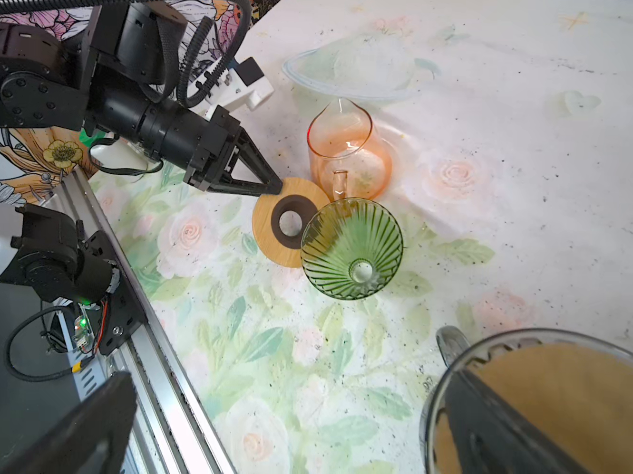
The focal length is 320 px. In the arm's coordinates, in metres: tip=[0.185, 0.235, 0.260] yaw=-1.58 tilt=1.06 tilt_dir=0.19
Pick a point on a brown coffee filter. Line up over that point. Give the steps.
Brown coffee filter: pixel (584, 397)
Where the gripper would land: (381, 408)
Error right in the image ≈ 0.101 m
Error up in the image ≈ -0.002 m
Image right, in the arm's axes = (cos(yaw), sin(yaw)) = (cos(-1.58), sin(-1.58)) = (-0.009, -1.000)
Image up, in the arm's axes = (-sin(yaw), cos(yaw)) = (1.000, -0.009)
Move = error right × image right + error up × image up = 0.101 × (-0.009, -1.000) + (-0.002) × (1.000, -0.009) = (-0.003, -0.101) m
Target = tip + move = (0.185, 0.235) + (-0.003, -0.101) = (0.182, 0.134) m
Distance to move = √((-0.003)² + (-0.101)²) = 0.101 m
Lined up already (within 0.02 m)? 0.101 ≥ 0.02, so no
